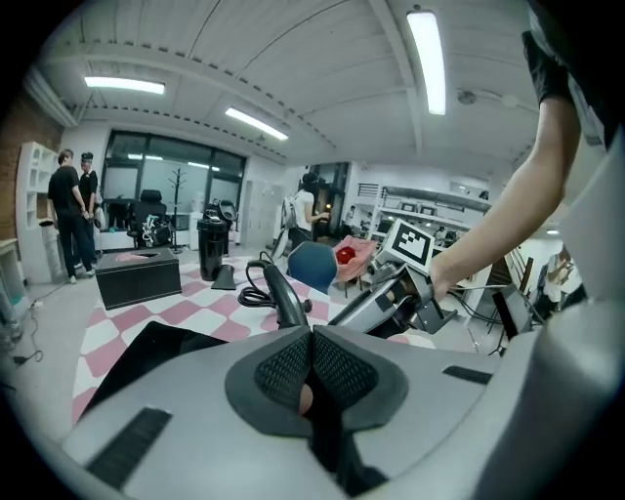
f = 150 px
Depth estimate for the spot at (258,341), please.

0.076 metres

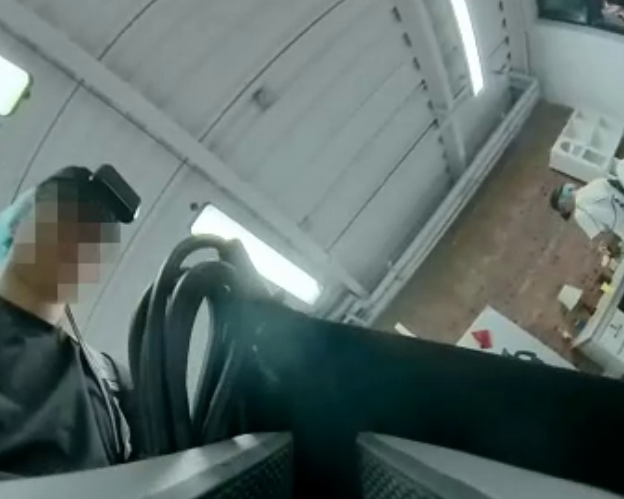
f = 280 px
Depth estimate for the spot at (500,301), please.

2.547 metres

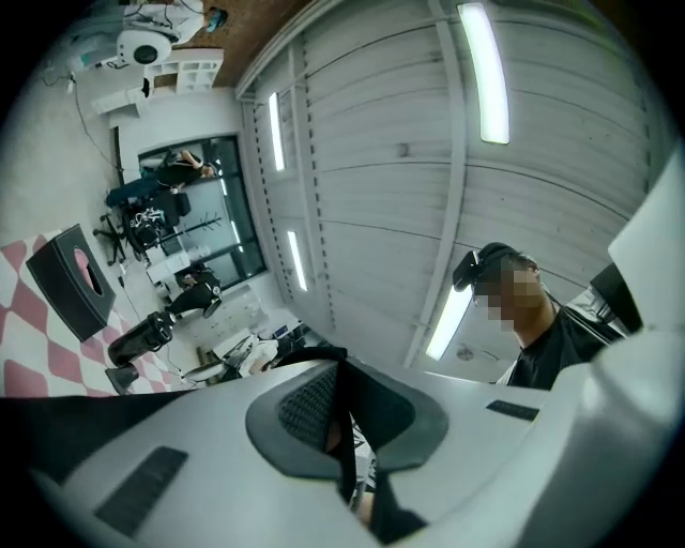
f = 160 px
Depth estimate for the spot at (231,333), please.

3.352 metres

